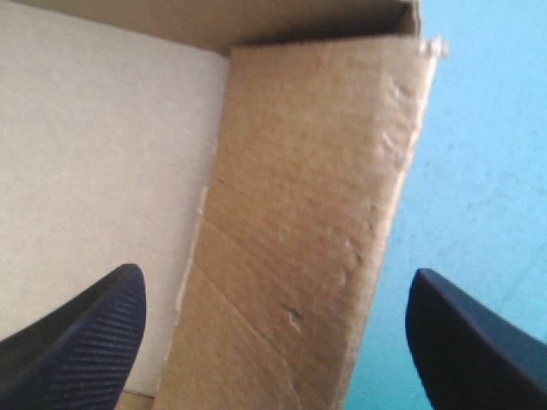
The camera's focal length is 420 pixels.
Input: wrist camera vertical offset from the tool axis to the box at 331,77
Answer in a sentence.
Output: Go 2.3 in up.
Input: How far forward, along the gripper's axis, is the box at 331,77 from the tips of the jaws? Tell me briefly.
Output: Something like 0.9 in.
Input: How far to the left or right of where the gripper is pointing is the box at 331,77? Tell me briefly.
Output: Roughly 0.6 in to the right for the box at 331,77.
